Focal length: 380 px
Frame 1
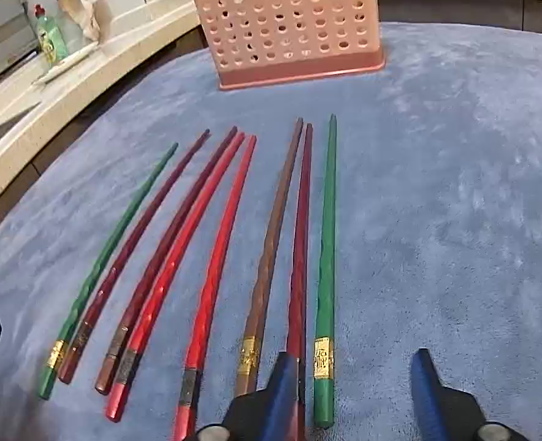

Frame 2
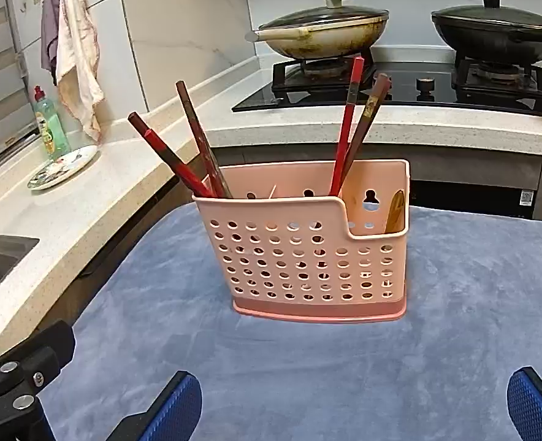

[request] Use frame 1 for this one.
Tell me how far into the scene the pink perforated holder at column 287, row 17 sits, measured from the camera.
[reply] 34.1 cm
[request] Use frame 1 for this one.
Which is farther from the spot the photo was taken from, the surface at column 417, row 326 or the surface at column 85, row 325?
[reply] The surface at column 85, row 325
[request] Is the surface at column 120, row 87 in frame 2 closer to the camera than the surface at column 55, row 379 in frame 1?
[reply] No
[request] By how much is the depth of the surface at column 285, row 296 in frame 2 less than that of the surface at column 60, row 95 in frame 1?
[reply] 15.0 cm
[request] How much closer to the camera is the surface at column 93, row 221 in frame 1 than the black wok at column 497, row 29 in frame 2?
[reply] 28.9 cm
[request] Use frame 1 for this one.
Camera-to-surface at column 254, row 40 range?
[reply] 36.8 cm
